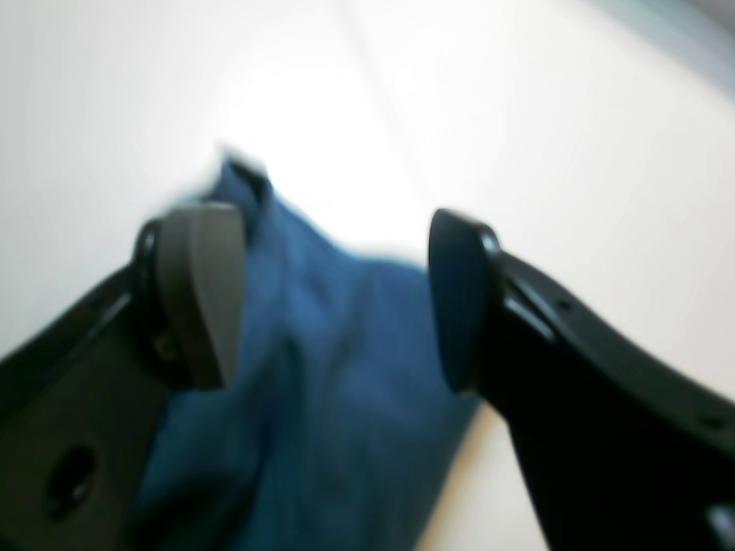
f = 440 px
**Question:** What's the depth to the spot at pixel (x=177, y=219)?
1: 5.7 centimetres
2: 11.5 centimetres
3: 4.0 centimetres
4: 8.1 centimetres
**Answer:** 4

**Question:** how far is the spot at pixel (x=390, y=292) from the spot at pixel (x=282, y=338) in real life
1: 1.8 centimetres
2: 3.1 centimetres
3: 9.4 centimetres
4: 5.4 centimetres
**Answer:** 4

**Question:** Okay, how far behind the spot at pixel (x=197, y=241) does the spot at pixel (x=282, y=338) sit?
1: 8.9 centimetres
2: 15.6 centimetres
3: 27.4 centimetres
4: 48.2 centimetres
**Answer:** 1

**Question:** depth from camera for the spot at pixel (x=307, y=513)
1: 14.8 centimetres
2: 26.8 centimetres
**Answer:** 1

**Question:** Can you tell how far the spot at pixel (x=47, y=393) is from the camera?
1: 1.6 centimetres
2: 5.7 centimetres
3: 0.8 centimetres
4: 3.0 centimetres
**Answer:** 2

